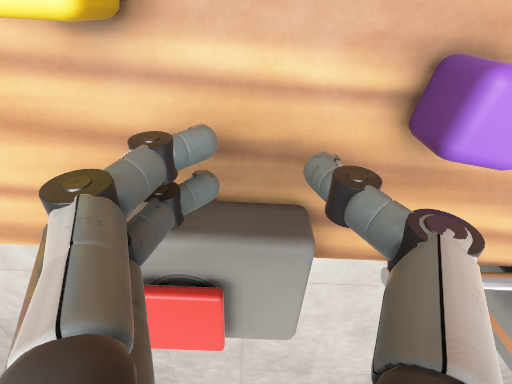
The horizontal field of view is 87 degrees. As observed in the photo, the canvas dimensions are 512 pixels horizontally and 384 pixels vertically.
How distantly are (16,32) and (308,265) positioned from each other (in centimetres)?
18.7

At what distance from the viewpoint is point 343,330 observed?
1654mm

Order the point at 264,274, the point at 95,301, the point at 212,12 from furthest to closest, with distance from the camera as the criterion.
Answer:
the point at 264,274 > the point at 212,12 > the point at 95,301

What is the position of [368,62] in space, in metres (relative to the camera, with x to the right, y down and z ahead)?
(0.055, -0.063, 0.132)

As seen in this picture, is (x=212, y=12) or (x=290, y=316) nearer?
(x=212, y=12)

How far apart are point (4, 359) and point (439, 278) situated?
9.397ft

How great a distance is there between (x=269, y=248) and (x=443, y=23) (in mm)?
135

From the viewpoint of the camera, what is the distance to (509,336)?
0.490 metres

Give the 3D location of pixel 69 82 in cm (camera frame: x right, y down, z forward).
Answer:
(-9.6, -5.6, 14.0)

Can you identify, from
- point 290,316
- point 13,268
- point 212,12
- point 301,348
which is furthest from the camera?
point 301,348

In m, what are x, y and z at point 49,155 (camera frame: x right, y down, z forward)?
(-0.124, -0.022, 0.163)

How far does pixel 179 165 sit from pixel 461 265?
94mm

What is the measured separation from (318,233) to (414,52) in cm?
12.0

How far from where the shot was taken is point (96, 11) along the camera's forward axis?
0.332 ft

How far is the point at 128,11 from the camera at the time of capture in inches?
4.80

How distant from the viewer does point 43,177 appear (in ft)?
0.564

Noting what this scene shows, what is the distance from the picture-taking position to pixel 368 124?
0.150m

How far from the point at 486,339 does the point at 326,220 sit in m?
0.135

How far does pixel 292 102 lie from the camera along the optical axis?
143 mm

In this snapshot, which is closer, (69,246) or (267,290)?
(69,246)

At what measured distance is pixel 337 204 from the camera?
4.11 inches

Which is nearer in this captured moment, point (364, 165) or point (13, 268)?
point (364, 165)

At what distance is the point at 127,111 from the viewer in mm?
148
